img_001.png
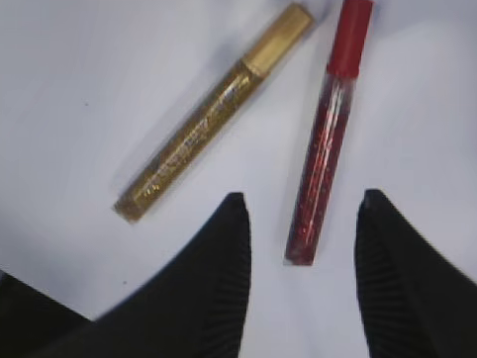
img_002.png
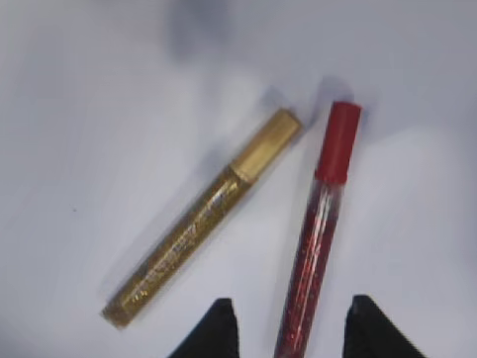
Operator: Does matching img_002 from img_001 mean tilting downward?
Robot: No
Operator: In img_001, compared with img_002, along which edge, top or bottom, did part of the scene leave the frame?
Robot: Top
